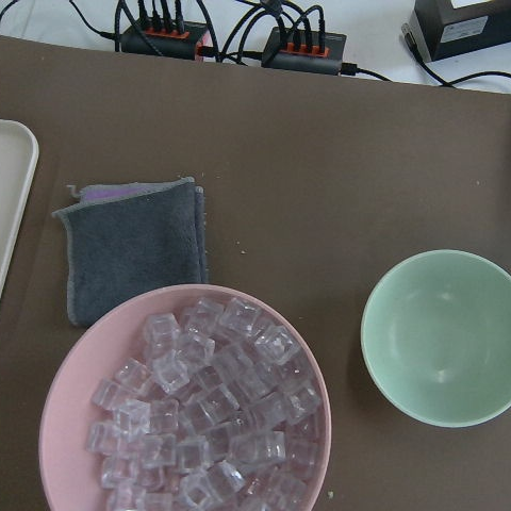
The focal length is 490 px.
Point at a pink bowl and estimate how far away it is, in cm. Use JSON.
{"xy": [70, 468], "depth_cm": 34.8}
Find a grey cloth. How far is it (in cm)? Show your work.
Pixel: (136, 233)
Opposite edges: (68, 259), (203, 239)
Span in pixels = √((203 - 68)² + (259 - 239)²) = 136 px
Physical span ≈ 12.5 cm
Depth = focal length × physical span / span in pixels = 490 × 12.5 / 136 = 45.0 cm
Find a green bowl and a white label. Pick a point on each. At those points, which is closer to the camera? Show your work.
Green bowl: pixel (448, 332), depth ≈ 41.9 cm
White label: pixel (472, 27), depth ≈ 55.4 cm
Comparison: 41.9 < 55.4
Answer: green bowl
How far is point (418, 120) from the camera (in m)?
0.476
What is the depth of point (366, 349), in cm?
37.6
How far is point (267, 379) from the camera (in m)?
0.365
